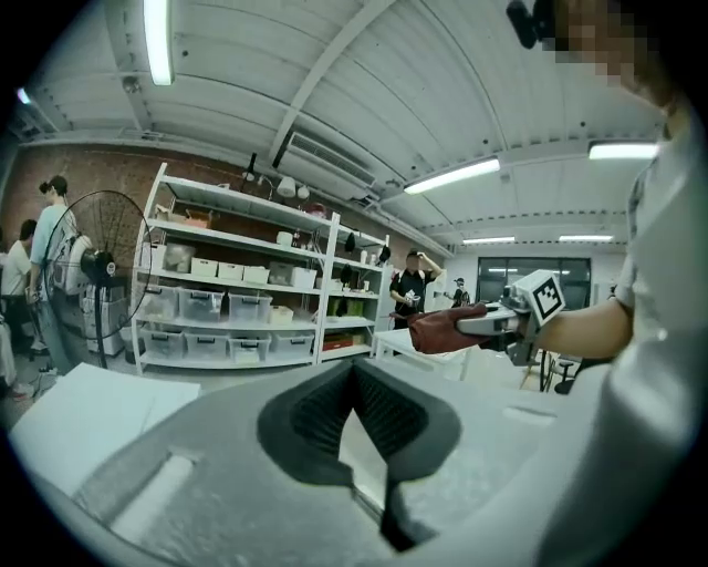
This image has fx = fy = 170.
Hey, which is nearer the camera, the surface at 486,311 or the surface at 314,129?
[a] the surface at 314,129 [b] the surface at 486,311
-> [b]
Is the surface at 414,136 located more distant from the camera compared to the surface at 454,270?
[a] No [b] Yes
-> [a]
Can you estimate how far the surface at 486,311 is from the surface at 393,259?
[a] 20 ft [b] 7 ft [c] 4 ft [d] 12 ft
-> [d]
